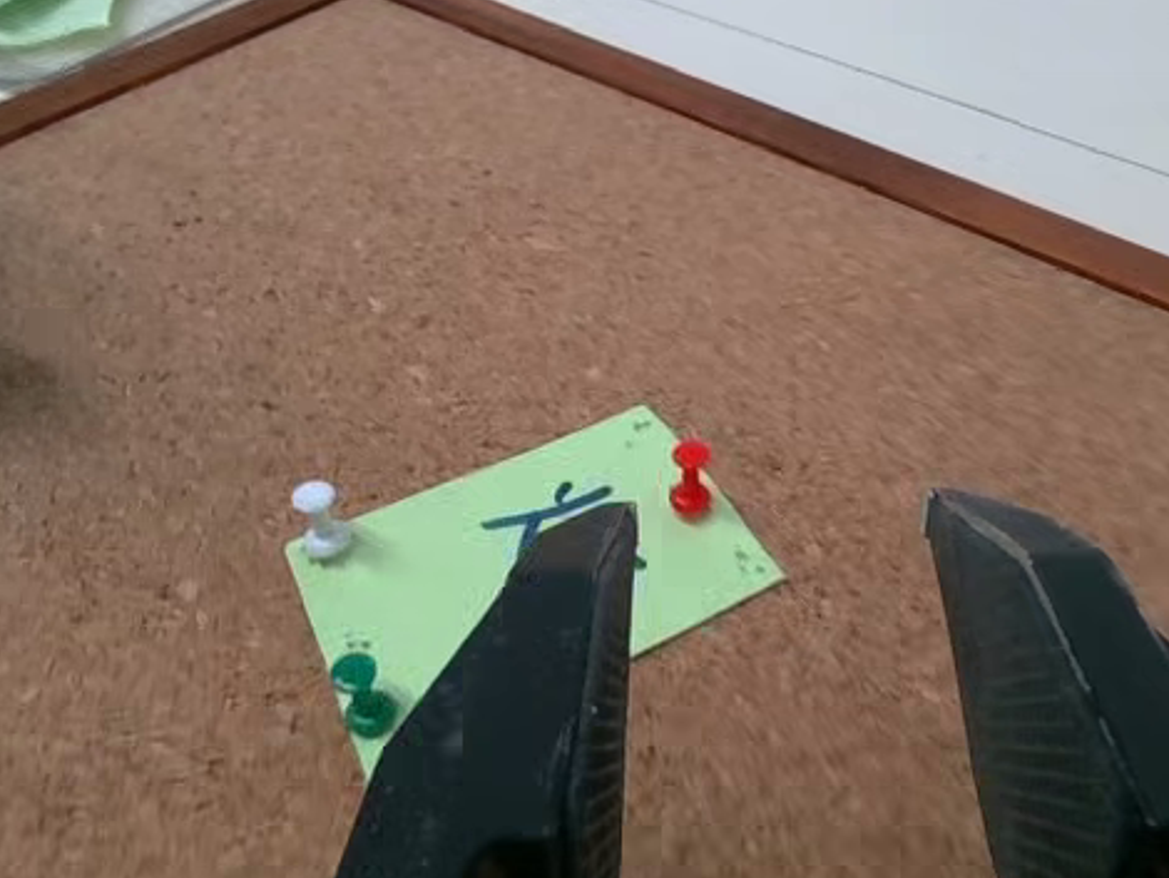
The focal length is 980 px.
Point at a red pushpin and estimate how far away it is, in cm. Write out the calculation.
Position in the image: (692, 501)
Opposite edges: (690, 441), (690, 516)
Size in pixels = 516 - 441 = 75 px
Real size ≈ 1.4 cm
Depth = focal length * real size / size in pixels = 980 * 1.4 / 75 = 18.3 cm
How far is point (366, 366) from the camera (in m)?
0.207
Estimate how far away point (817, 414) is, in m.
0.201
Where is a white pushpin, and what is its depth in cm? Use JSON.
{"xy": [329, 538], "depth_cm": 17.1}
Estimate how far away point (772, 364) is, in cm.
21.1
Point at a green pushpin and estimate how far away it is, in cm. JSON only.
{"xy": [371, 707], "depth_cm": 15.2}
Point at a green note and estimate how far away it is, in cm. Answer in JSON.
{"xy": [406, 595], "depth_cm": 16.8}
